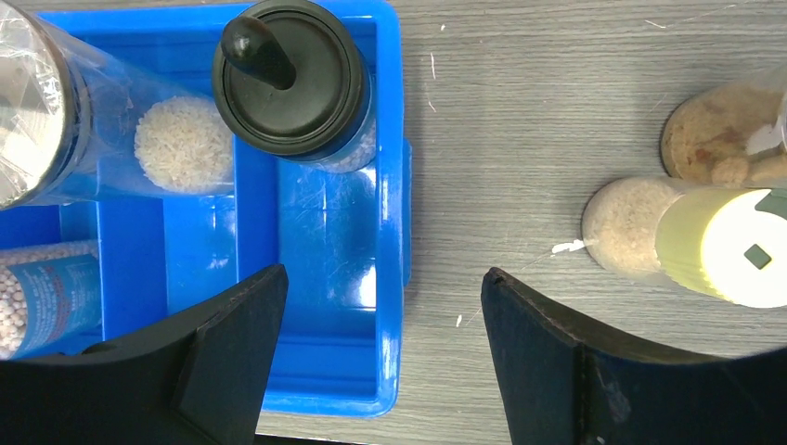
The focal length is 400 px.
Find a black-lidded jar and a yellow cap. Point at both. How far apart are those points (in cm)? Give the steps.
Black-lidded jar: at (293, 85), depth ≈ 15.5 cm
Yellow cap: at (722, 226), depth ≈ 15.3 cm
Offset in the image plane ≈ 17.4 cm
Depth offset = 15.5 - 15.3 = 0.2 cm
Total distance = sqrt(offset in the image plane^2 + depth offset^2) = sqrt(17.4^2 + 0.2^2) = 17.4 cm
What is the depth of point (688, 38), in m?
0.246
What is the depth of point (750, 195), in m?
0.151
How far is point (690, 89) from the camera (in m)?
0.248
